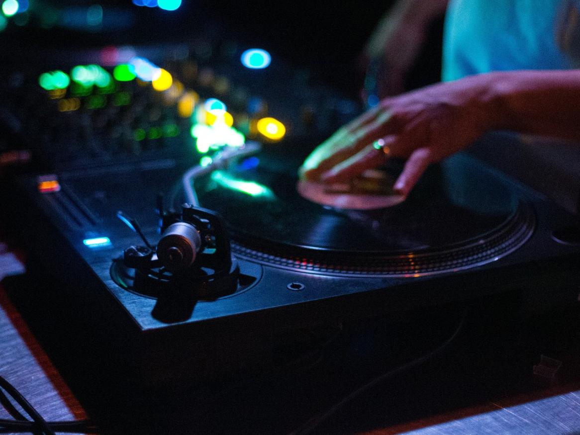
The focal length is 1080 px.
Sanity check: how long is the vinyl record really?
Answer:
Lengthwise, the vinyl record comes in at around 30.0 centimetres.
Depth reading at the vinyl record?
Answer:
The camera is separated from the vinyl record by 95.2 centimetres.
